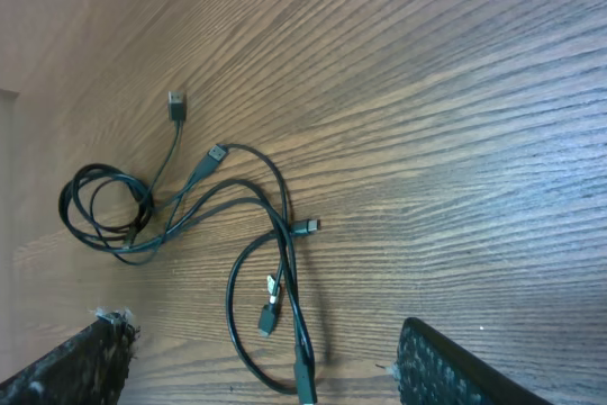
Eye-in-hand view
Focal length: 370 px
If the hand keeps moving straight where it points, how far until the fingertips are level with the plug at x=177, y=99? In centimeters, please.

That'd be 32.6 cm.

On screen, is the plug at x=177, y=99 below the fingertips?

No.

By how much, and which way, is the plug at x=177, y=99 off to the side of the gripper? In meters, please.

Maybe 0.102 m to the left.

